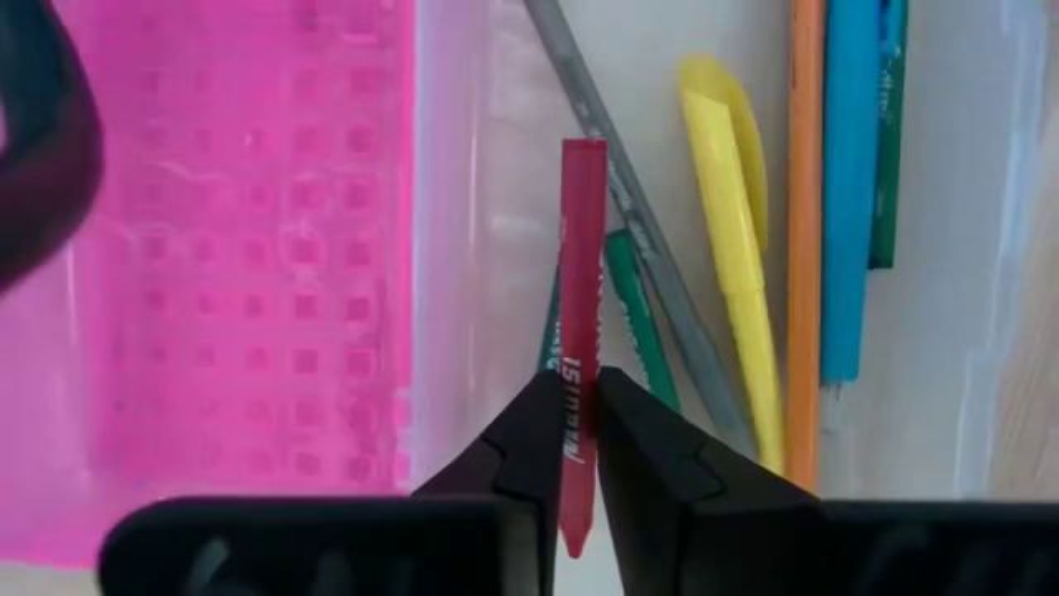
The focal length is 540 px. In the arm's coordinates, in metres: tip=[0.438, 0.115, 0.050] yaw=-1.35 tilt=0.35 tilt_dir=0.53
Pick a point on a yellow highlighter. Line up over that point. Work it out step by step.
Yellow highlighter: at (733, 315)
Where the gripper would land: (586, 365)
Offset right in the image ≈ 0.039 m
Offset up in the image ≈ 0.016 m
Image right, in the arm's axes = (cos(yaw), sin(yaw)) = (cos(-1.35), sin(-1.35)) = (0.219, -0.976)
Image up, in the arm's axes = (-sin(yaw), cos(yaw)) = (0.976, 0.219)
Move = offset right × image right + offset up × image up = 0.039 × (0.219, -0.976) + 0.016 × (0.976, 0.219) = (0.024, -0.035) m
Target = tip + move = (0.438, 0.115) + (0.024, -0.035) = (0.462, 0.080) m
Length of the move = √(0.024² + (-0.035)²) = 0.042 m
Lined up already (within 0.02 m)? 0.042 ≥ 0.02, so no
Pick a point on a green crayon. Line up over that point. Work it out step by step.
Green crayon: at (637, 323)
Where the gripper would land: (586, 365)
Offset right in the image ≈ 0.014 m
Offset up in the image ≈ 0.013 m
Image right, in the arm's axes = (cos(yaw), sin(yaw)) = (cos(-1.35), sin(-1.35)) = (0.219, -0.976)
Image up, in the arm's axes = (-sin(yaw), cos(yaw)) = (0.976, 0.219)
Move = offset right × image right + offset up × image up = 0.014 × (0.219, -0.976) + 0.013 × (0.976, 0.219) = (0.016, -0.011) m
Target = tip + move = (0.438, 0.115) + (0.016, -0.011) = (0.454, 0.104) m
Length of the move = √(0.016² + (-0.011)²) = 0.019 m
Lined up already (within 0.02 m)? 0.019 < 0.02, so yes
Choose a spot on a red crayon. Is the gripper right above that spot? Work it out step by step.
Red crayon: at (578, 331)
Where the gripper would land: (586, 365)
Offset right in the image ≈ -0.001 m
Offset up in the image ≈ 0.015 m
Image right, in the arm's axes = (cos(yaw), sin(yaw)) = (cos(-1.35), sin(-1.35)) = (0.219, -0.976)
Image up, in the arm's axes = (-sin(yaw), cos(yaw)) = (0.976, 0.219)
Move = offset right × image right + offset up × image up = -0.001 × (0.219, -0.976) + 0.015 × (0.976, 0.219) = (0.014, 0.004) m
Target = tip + move = (0.438, 0.115) + (0.014, 0.004) = (0.452, 0.119) m
Length of the move = √(0.014² + 0.004²) = 0.015 m
Lined up (within 0.02 m)? 0.015 < 0.02, so yes
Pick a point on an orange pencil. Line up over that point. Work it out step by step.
Orange pencil: at (805, 232)
Where the gripper would land: (586, 365)
Offset right in the image ≈ 0.056 m
Offset up in the image ≈ 0.037 m
Image right, in the arm's axes = (cos(yaw), sin(yaw)) = (cos(-1.35), sin(-1.35)) = (0.219, -0.976)
Image up, in the arm's axes = (-sin(yaw), cos(yaw)) = (0.976, 0.219)
Move = offset right × image right + offset up × image up = 0.056 × (0.219, -0.976) + 0.037 × (0.976, 0.219) = (0.048, -0.047) m
Target = tip + move = (0.438, 0.115) + (0.048, -0.047) = (0.486, 0.068) m
Length of the move = √(0.048² + (-0.047)²) = 0.067 m
Lined up already (within 0.02 m)? 0.067 ≥ 0.02, so no
